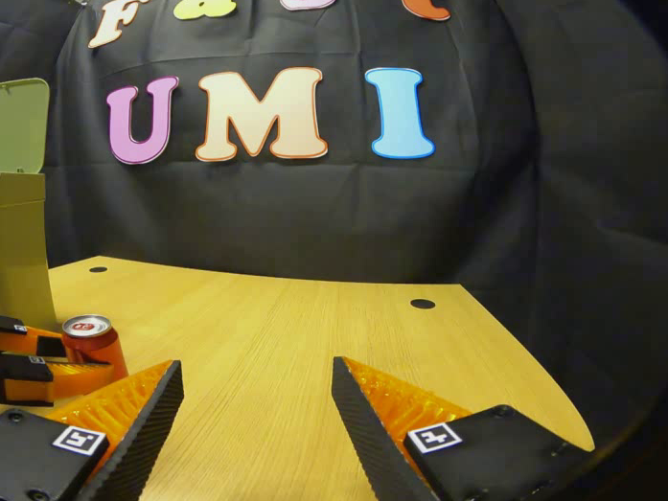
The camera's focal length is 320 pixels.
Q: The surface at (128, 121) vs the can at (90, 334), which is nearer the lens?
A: can at (90, 334)
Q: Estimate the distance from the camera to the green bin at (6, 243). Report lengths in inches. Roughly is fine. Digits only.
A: 8
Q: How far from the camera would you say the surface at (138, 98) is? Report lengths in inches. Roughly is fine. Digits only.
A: 28
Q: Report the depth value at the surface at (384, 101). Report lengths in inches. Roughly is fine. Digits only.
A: 28
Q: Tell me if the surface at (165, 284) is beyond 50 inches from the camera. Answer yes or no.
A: no
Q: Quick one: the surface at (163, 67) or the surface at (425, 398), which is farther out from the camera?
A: surface at (163, 67)
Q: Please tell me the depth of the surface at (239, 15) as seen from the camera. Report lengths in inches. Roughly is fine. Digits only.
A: 26
